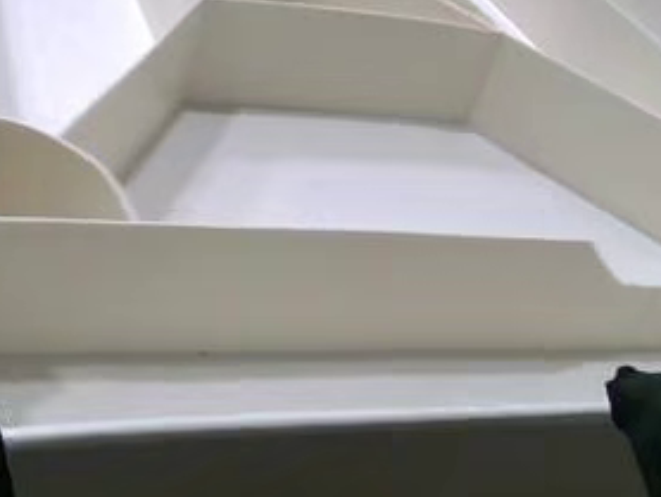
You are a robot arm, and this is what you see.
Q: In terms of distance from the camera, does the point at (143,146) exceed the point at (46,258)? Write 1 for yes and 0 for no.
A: 1
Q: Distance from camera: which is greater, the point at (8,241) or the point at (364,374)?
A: the point at (364,374)
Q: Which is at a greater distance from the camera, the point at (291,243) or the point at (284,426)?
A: the point at (291,243)
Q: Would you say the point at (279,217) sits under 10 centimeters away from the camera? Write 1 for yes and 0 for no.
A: 0
